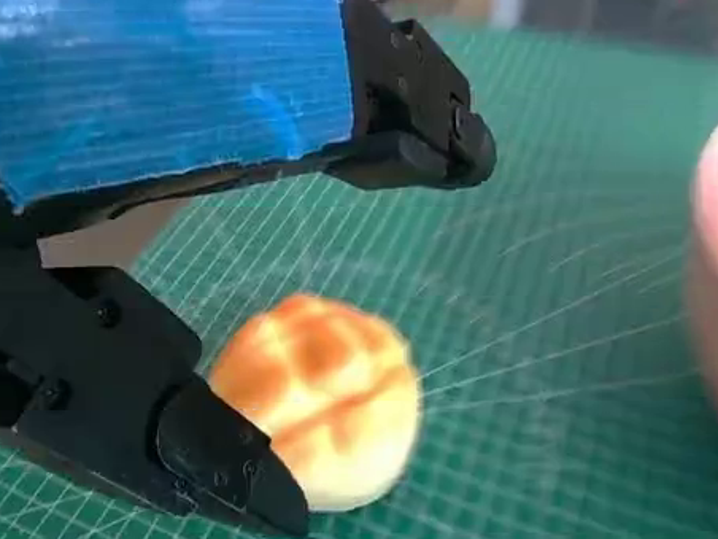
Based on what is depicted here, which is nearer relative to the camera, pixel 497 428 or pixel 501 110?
pixel 497 428

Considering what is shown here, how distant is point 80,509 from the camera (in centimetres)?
22.6

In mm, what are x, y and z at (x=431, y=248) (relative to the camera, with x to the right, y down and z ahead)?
(36, -10, 312)

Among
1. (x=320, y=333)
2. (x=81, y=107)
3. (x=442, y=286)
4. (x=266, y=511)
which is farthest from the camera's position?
(x=442, y=286)

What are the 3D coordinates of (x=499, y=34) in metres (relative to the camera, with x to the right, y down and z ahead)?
(0.104, -0.174, 0.459)

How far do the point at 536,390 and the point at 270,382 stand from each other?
0.380ft

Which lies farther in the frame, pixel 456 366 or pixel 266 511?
pixel 456 366

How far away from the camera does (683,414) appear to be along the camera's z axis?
0.245m

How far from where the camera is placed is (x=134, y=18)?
0.063 meters

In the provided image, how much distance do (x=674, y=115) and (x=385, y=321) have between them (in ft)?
0.791

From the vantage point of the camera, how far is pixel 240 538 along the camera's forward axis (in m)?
0.217

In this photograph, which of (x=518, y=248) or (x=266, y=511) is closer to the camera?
(x=266, y=511)

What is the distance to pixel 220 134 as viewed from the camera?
0.072 m

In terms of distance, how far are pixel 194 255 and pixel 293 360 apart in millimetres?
131

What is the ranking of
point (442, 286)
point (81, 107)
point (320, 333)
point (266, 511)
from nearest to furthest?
1. point (81, 107)
2. point (266, 511)
3. point (320, 333)
4. point (442, 286)

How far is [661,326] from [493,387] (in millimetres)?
84

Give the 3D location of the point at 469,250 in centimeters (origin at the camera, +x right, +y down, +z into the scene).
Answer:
(5.5, -1.0, 31.1)

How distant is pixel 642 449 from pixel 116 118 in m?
0.233

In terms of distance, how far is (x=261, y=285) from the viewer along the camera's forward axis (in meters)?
0.300

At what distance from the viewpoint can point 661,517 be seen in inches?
8.58

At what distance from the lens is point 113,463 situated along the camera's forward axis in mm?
81

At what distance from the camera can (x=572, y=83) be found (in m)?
0.412

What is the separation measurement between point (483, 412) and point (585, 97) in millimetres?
245
